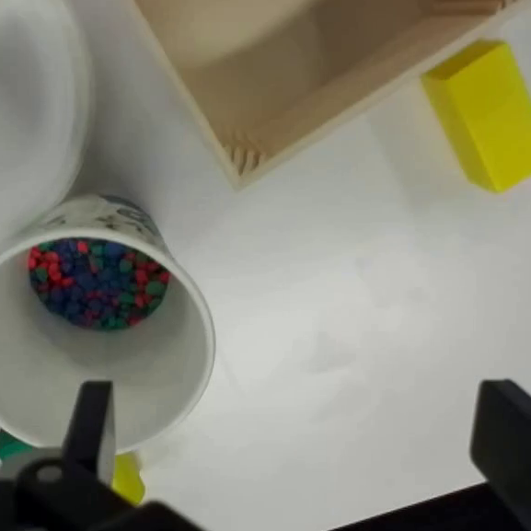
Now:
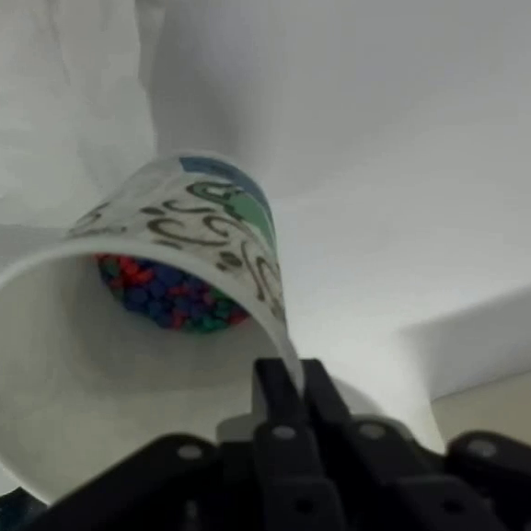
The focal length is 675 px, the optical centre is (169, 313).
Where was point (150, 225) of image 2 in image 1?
moved
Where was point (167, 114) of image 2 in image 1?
out of view
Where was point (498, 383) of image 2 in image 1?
out of view
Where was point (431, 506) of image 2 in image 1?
on the gripper
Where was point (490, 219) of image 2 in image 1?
out of view
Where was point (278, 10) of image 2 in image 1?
out of view
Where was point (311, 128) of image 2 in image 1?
out of view
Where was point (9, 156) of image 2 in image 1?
out of view
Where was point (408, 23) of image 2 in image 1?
out of view
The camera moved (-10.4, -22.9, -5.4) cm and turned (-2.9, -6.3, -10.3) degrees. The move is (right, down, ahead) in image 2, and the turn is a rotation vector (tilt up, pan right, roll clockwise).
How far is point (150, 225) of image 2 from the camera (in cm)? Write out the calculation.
Same point in image 1: it moved, so can't triangulate
Estimated depth ≈ 15.3 cm
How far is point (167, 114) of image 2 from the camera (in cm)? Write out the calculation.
Same point in image 1: out of view, so can't triangulate
Estimated depth ≈ 26.8 cm
